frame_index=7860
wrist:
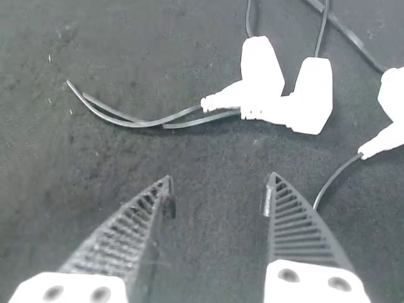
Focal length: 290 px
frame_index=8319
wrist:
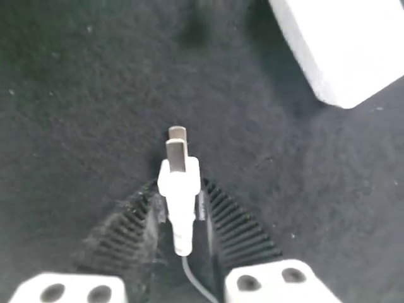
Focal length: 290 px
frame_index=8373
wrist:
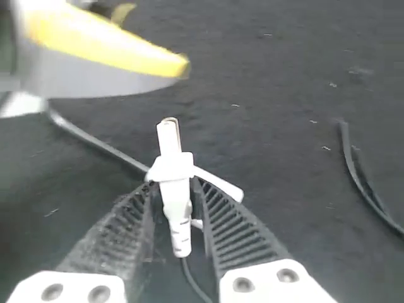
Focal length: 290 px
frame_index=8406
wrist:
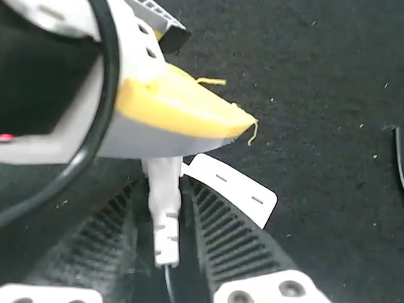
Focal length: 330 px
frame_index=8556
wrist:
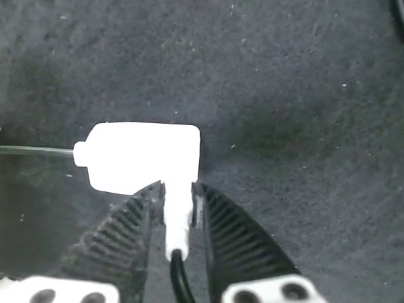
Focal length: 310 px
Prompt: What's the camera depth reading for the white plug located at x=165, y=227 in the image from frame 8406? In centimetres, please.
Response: about 12 centimeters

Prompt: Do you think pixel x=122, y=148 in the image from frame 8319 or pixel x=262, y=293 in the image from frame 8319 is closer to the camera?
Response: pixel x=262, y=293 in the image from frame 8319

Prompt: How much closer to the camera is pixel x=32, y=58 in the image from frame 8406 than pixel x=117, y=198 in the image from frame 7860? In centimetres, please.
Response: 13 centimeters

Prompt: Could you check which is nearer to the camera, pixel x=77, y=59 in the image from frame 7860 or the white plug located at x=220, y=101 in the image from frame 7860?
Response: the white plug located at x=220, y=101 in the image from frame 7860

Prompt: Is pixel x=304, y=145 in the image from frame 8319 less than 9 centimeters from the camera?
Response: no

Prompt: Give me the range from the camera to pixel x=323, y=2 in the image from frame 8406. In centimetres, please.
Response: about 27 centimeters

